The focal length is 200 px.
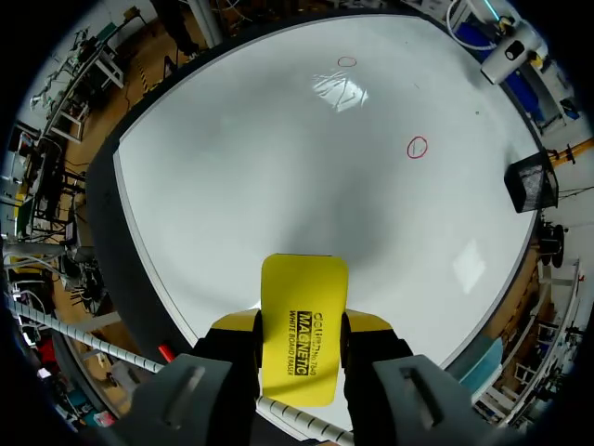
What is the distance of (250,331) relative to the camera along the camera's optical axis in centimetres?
7.6

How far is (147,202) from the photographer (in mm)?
191

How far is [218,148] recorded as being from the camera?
0.194m

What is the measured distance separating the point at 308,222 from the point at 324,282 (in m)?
0.094

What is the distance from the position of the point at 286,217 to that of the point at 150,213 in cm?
17.3

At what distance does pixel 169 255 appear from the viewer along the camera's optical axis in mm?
184

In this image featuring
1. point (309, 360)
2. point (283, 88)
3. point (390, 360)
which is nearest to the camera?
point (390, 360)

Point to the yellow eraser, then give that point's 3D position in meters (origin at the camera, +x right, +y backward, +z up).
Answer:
(303, 325), at (0.001, -0.092, -0.050)

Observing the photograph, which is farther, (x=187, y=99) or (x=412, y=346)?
(x=187, y=99)

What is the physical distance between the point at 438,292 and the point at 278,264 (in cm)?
19.2

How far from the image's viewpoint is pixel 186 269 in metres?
0.182

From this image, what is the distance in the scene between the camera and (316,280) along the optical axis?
0.315 feet

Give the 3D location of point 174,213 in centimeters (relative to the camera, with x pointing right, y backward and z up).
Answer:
(-14.5, -18.8, 1.6)

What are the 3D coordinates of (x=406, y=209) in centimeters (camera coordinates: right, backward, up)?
(10.9, -18.3, 1.9)

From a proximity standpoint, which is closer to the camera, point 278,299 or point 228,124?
point 278,299

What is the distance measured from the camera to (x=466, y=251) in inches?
6.97

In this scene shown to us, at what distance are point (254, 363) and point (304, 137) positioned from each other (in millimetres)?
200

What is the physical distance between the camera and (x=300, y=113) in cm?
19.5
